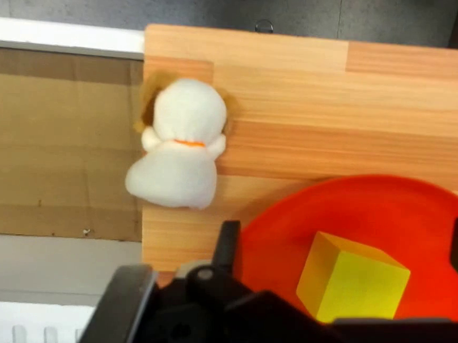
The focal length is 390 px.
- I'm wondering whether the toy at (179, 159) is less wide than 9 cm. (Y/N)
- Y
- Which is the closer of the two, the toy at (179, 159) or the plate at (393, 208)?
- The toy
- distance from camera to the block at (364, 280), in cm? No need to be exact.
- 20 cm
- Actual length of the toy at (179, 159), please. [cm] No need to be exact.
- 7 cm
